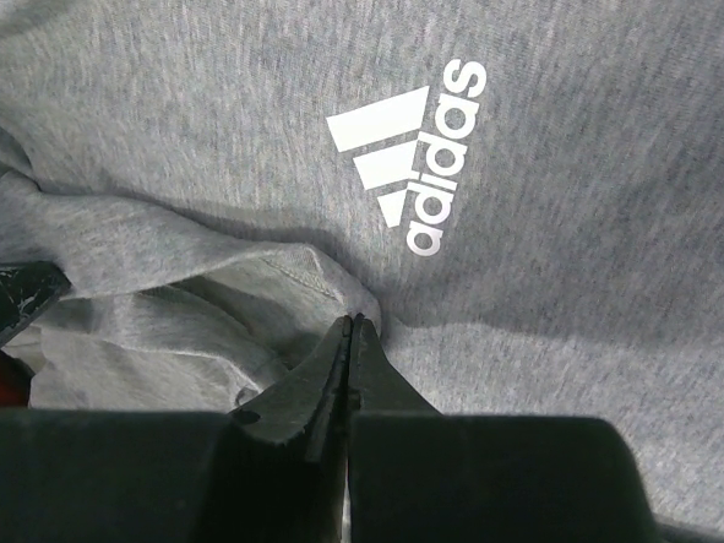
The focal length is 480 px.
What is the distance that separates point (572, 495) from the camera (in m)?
0.03

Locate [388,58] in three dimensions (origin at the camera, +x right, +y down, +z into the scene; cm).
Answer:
(0.6, -5.0, 11.2)

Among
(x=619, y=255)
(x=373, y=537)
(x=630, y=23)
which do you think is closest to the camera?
(x=373, y=537)

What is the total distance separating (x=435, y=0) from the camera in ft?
0.33

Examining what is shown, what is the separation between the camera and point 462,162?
0.12m

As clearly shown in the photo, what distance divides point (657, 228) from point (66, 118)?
18.6cm

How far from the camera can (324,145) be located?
13.2 cm

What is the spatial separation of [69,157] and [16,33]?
1.65 inches

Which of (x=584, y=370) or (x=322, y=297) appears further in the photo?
(x=322, y=297)

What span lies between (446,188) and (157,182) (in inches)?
4.03

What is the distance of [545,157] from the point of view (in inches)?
4.36

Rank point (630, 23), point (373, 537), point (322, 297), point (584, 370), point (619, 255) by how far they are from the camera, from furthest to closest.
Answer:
point (322, 297) > point (584, 370) > point (619, 255) > point (630, 23) > point (373, 537)

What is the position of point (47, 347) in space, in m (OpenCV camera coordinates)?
(-0.180, 0.043, 0.276)

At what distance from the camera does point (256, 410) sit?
0.08m

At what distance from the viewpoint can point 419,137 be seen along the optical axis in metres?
0.12

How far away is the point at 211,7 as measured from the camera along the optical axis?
123 millimetres

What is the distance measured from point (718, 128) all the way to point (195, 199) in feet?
0.48

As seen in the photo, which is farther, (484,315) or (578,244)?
(484,315)

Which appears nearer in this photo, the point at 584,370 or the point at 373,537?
the point at 373,537

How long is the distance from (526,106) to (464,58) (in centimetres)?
1.7

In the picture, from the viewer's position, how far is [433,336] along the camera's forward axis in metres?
0.16

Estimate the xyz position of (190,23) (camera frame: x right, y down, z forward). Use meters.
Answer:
(-0.046, -0.066, 0.128)
